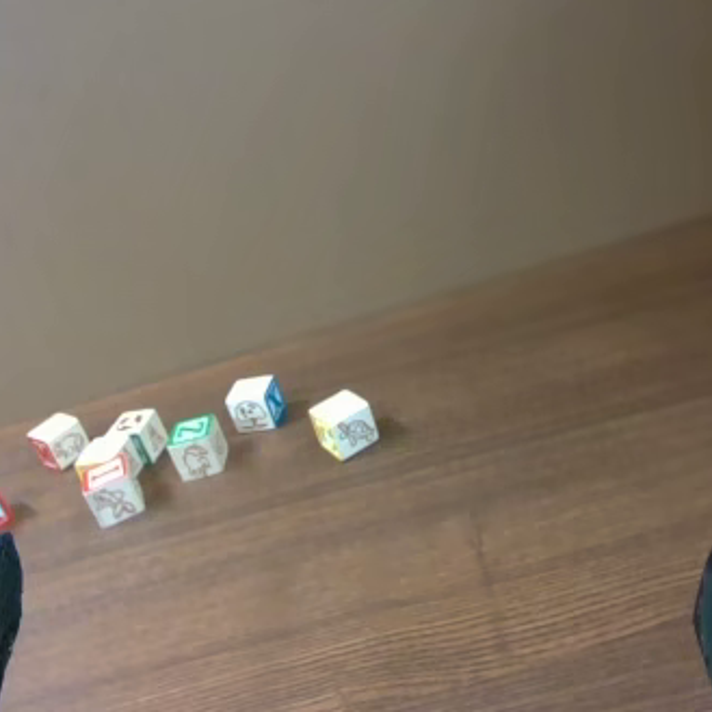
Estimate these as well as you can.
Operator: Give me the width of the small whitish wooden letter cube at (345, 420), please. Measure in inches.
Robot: 1.6
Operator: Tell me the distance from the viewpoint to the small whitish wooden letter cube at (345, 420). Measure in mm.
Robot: 449
